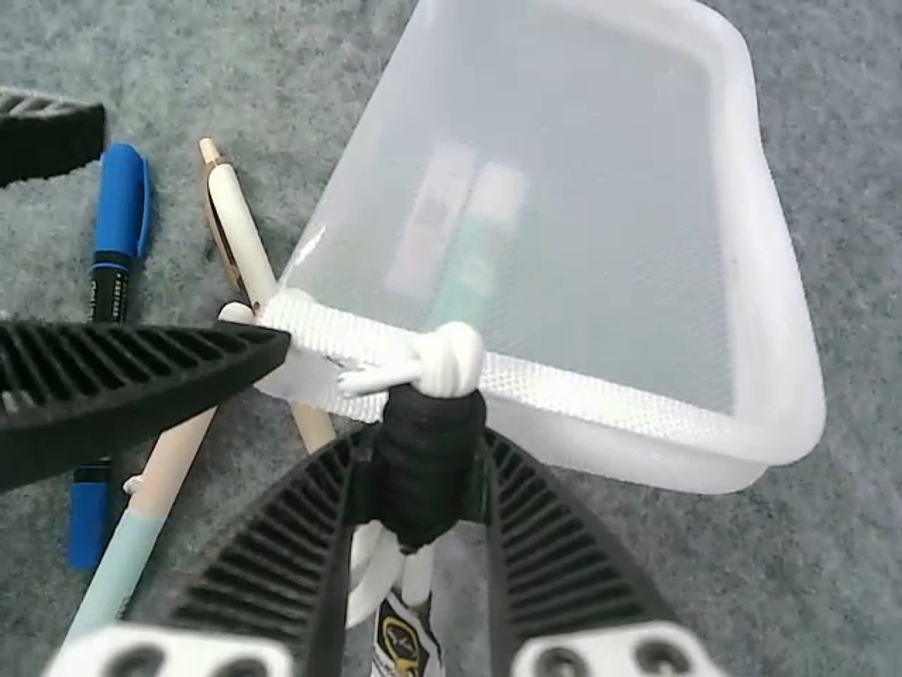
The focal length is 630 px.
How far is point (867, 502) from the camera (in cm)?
22.9
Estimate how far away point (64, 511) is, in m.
0.202
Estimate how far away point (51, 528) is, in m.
0.201
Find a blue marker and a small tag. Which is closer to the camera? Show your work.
Blue marker: at (123, 212), depth ≈ 22.0 cm
Small tag: at (405, 645), depth ≈ 13.8 cm
Depths: 13.8 < 22.0
Closer to the camera: small tag
